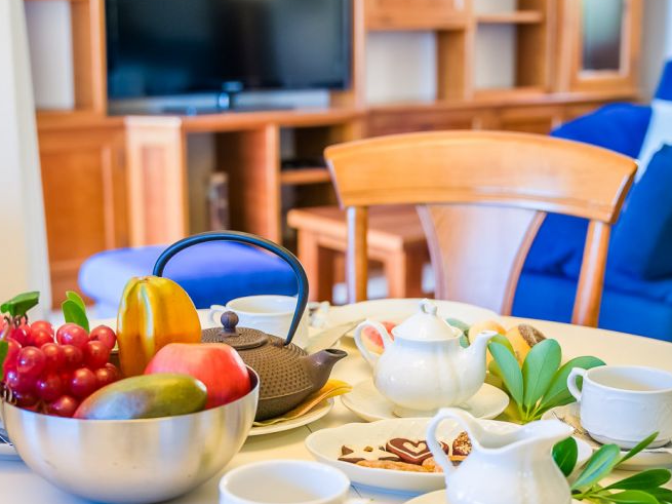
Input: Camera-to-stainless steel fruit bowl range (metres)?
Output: 1.34
